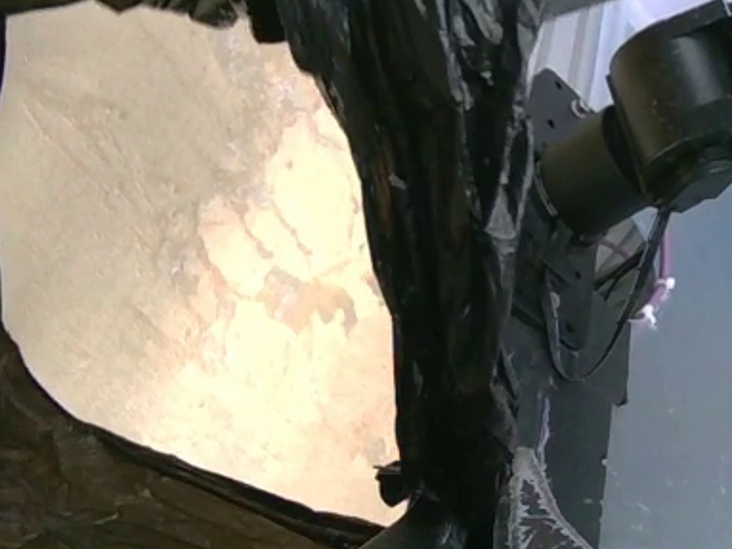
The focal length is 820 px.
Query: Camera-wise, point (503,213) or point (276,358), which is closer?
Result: Point (503,213).
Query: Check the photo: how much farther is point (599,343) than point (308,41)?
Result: 0.367 meters.
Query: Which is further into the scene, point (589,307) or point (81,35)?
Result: Point (589,307).
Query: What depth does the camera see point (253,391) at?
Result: 0.336 meters.
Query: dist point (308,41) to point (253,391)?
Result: 0.247 meters.
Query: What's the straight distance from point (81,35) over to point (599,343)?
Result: 0.301 meters.
